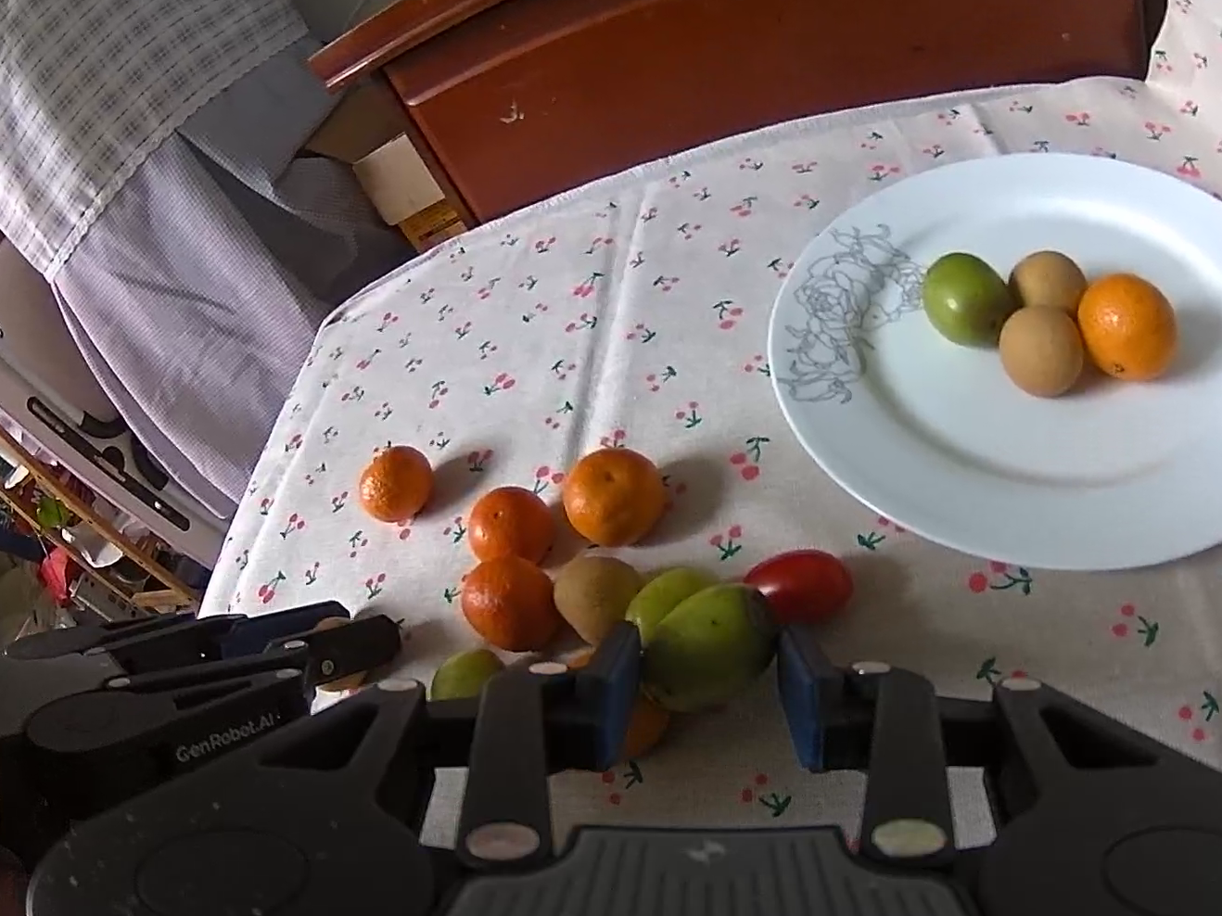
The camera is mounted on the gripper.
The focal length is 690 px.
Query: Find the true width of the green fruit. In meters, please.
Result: 0.031 metres
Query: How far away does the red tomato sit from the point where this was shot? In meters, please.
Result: 0.180 metres
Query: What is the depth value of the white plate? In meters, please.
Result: 0.156 metres
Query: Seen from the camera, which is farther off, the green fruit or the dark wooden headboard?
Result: the dark wooden headboard
